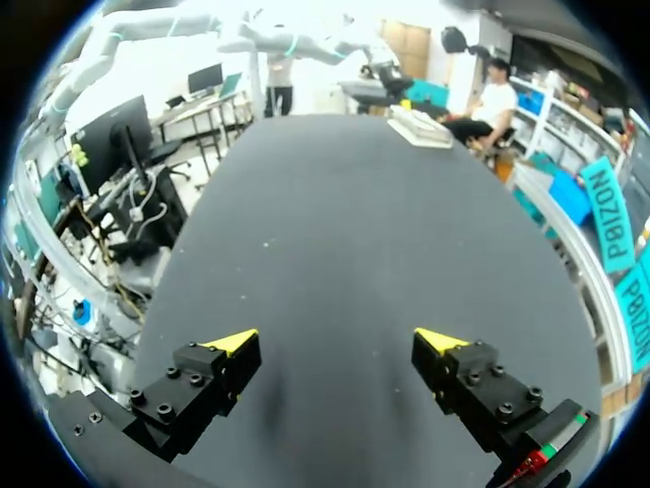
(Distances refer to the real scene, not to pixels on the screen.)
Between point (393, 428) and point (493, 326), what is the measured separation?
15.6 cm

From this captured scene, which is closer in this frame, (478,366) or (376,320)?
(478,366)

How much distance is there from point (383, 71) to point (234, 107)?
6.393ft

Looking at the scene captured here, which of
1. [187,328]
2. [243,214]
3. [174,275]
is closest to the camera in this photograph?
[187,328]

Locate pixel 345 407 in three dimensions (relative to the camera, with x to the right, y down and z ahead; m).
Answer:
(0.008, 0.126, 0.144)

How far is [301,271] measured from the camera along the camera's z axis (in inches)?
9.07

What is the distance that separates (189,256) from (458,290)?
13.26 inches

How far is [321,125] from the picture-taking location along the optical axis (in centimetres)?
55.7

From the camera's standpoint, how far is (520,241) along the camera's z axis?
11.14 inches

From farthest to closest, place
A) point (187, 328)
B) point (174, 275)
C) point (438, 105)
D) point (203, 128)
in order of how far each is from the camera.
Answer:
point (203, 128) → point (438, 105) → point (174, 275) → point (187, 328)

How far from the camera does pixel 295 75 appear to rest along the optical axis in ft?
6.763

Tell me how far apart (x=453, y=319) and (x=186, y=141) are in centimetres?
390.1

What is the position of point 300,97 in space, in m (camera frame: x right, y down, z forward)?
(-0.475, -2.065, 2.288)

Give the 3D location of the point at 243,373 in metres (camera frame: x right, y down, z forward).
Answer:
(-0.046, 0.060, 0.088)

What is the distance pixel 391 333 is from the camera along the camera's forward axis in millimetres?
189

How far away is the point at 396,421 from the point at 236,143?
637 millimetres

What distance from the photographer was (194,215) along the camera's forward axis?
28.9 cm

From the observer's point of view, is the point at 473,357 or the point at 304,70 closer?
the point at 473,357

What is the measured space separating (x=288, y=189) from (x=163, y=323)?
26.6 centimetres

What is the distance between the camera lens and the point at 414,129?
1.603 feet

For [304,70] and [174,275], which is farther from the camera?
[304,70]

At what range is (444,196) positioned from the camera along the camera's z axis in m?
0.342

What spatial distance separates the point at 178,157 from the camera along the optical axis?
2185 mm
